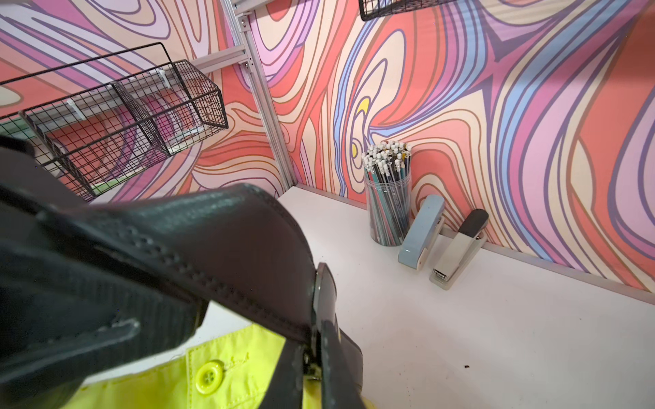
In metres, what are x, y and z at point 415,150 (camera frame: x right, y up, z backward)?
(0.201, 0.102, -0.468)

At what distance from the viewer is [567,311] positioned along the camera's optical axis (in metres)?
0.33

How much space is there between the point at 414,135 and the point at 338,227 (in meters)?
0.26

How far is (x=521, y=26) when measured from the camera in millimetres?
292

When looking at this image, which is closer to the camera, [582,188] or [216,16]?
[582,188]

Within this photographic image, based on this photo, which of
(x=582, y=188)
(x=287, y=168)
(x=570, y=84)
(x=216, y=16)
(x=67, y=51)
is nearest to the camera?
(x=570, y=84)

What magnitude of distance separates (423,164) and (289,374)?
1.574 ft

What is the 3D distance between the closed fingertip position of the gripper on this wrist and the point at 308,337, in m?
0.01

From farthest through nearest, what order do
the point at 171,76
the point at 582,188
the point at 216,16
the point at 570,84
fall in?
1. the point at 216,16
2. the point at 171,76
3. the point at 582,188
4. the point at 570,84

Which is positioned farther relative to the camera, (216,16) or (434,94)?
(216,16)

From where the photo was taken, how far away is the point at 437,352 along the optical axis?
1.084ft

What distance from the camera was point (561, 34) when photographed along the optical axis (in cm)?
27.6

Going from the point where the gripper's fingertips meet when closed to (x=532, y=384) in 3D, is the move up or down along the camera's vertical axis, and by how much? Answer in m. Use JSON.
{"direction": "down", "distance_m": 0.159}

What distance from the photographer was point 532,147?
34.8cm

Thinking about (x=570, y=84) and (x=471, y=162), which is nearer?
(x=570, y=84)

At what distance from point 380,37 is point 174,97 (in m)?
0.43

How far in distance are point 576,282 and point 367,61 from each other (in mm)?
488

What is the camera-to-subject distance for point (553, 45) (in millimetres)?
284

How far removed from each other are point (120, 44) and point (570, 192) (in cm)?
79.7

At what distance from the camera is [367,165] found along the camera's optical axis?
0.41 metres

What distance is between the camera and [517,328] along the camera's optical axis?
33.1 cm

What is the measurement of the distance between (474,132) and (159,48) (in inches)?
24.46

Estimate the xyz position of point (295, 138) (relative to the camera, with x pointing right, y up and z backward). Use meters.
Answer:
(-0.064, 0.184, -0.692)

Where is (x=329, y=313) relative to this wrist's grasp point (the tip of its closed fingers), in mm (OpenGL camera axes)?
(5, 6, -5)

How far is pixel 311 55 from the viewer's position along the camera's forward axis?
0.51m

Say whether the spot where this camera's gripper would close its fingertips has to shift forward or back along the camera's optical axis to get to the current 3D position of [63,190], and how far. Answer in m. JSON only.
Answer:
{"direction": "back", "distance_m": 0.026}

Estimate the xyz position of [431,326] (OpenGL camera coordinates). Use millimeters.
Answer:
(179, -178, -357)
